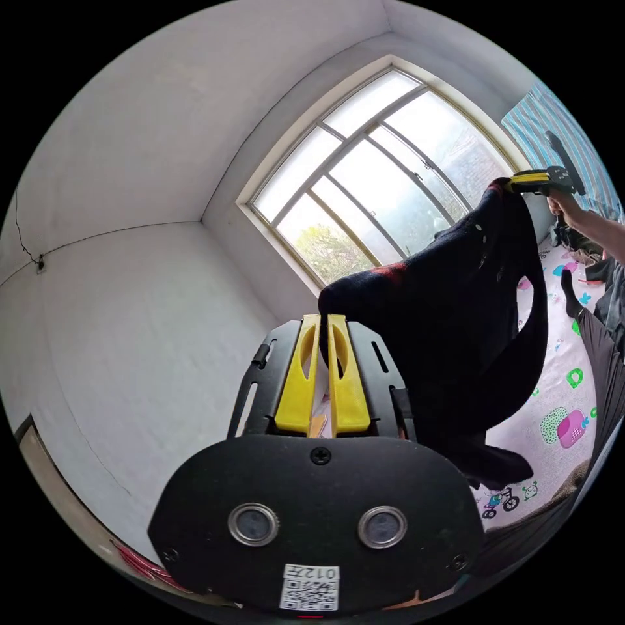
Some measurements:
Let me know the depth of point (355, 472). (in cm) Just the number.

4.1

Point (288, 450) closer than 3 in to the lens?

Yes

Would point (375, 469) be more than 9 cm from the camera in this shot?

No

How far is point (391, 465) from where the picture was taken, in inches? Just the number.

1.7

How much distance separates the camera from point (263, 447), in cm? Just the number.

4.8

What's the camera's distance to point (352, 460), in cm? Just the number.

4.5

